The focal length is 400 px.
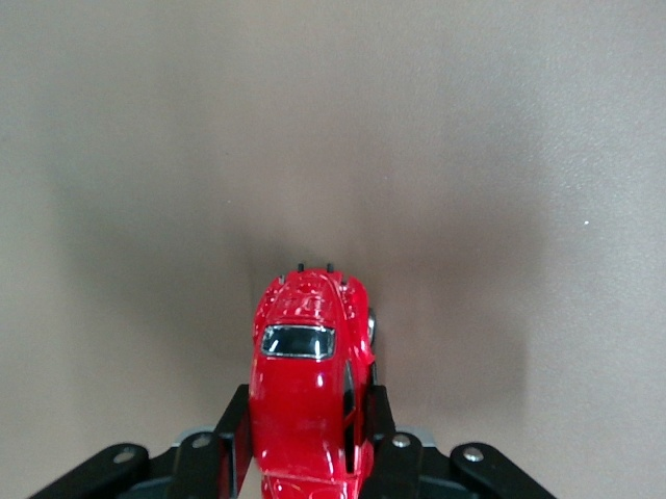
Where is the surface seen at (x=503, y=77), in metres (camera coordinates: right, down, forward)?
(0.053, -0.056, 0.128)

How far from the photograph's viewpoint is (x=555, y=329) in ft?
0.44

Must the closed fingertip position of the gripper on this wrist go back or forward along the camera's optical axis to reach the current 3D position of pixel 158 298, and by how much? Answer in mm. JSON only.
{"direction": "forward", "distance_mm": 25}

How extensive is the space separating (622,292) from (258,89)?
5.73 inches

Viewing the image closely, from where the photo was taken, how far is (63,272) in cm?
20.6

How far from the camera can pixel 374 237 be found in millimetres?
150

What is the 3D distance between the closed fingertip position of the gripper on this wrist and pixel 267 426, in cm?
3.8

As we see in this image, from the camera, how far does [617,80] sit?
0.389 ft

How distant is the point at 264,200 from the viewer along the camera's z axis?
16.2 centimetres

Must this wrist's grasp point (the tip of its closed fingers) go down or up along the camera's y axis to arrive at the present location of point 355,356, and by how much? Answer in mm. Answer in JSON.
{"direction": "up", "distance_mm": 27}

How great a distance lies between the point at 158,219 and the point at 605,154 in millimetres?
173

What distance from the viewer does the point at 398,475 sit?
9.4 centimetres

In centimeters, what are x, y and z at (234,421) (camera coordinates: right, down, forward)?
(-3.3, 5.5, 13.1)

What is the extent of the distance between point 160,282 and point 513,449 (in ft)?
0.53

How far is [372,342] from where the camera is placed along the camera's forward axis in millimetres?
150

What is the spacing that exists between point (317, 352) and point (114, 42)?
15.9 cm

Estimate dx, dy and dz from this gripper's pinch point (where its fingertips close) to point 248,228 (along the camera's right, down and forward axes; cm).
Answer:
(-2.6, -7.3, 0.3)

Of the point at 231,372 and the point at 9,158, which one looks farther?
the point at 9,158

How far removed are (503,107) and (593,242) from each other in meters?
0.05

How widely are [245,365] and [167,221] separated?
0.239ft

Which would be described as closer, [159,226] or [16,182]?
[159,226]

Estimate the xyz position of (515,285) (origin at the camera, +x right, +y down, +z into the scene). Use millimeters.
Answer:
(61, 11, 137)

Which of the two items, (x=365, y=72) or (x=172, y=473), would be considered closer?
(x=172, y=473)

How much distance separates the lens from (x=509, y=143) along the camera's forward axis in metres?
0.13

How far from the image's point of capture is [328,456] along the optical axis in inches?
5.00

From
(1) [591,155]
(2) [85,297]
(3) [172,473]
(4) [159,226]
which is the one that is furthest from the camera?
(2) [85,297]

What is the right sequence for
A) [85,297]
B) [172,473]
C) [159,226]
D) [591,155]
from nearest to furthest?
[172,473], [591,155], [159,226], [85,297]
